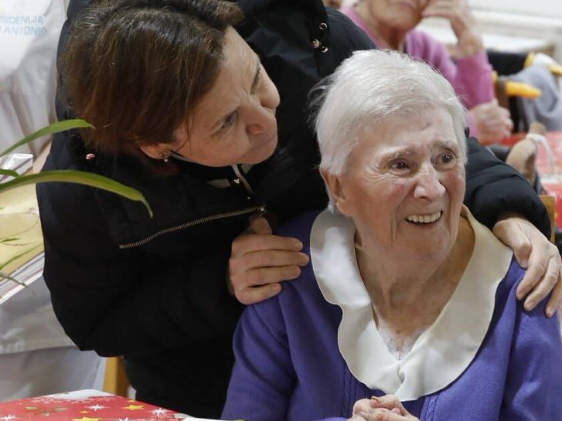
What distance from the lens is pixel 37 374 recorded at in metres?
2.58

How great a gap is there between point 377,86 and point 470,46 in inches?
94.1

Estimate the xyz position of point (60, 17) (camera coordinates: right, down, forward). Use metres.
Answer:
(-0.36, -0.32, 2.57)

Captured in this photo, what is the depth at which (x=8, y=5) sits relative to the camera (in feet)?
8.38

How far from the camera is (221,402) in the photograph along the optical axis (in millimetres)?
2255

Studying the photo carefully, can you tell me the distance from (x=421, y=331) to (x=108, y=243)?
45cm

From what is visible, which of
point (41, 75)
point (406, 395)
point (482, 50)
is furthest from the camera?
point (482, 50)

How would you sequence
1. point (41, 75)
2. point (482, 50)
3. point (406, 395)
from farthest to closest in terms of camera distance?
1. point (482, 50)
2. point (41, 75)
3. point (406, 395)

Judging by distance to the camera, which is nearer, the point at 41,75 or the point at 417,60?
the point at 417,60

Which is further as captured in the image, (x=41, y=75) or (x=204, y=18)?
(x=41, y=75)

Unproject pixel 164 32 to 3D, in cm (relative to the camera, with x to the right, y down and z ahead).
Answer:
(-14, -22, 189)

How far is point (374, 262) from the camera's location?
2007mm

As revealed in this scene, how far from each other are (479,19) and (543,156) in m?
2.32

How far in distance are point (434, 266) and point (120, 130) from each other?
434 millimetres

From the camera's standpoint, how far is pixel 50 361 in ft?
8.48

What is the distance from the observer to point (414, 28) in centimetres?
434

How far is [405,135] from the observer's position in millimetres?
1928

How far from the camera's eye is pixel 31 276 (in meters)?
1.73

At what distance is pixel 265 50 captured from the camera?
207 cm

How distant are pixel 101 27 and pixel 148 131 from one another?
0.46 feet

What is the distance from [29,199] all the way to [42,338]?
2.49 ft

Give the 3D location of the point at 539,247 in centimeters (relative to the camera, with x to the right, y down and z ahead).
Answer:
(34, 5, 195)
